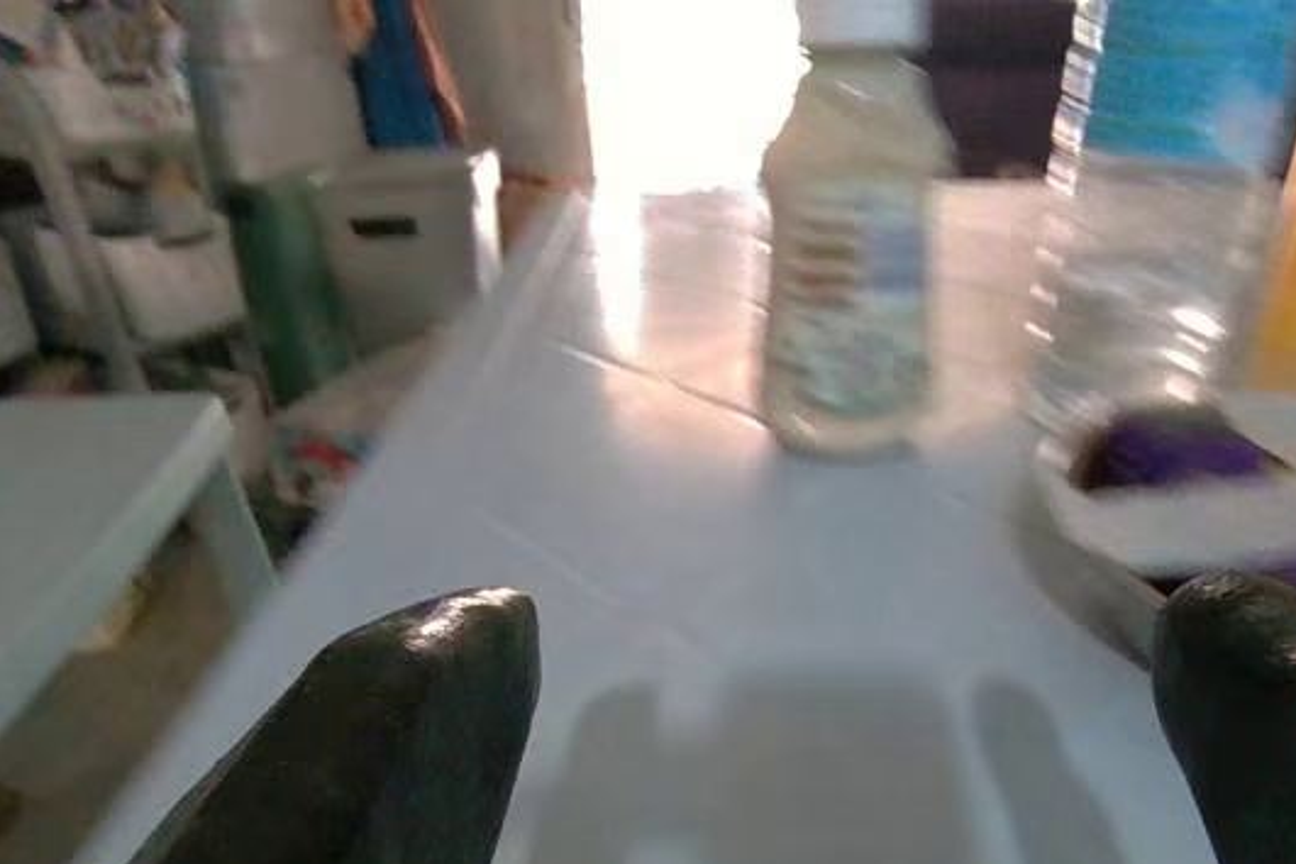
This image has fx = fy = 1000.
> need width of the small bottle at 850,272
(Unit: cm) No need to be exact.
The small bottle at 850,272: about 5 cm.
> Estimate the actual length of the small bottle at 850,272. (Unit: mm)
close to 116 mm
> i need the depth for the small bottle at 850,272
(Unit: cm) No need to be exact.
Estimated at 30 cm.
